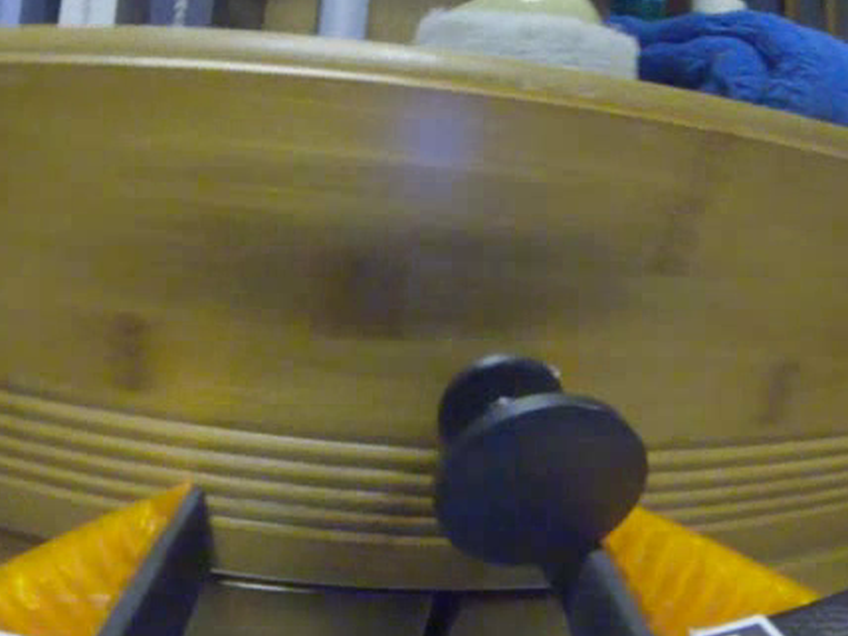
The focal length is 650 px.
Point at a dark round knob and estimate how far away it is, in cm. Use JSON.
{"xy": [510, 375], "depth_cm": 13.0}
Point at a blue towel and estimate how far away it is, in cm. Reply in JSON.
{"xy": [757, 58], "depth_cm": 18.9}
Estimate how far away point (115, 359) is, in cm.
13.7
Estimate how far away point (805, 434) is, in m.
0.15
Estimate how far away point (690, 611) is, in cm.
8.3
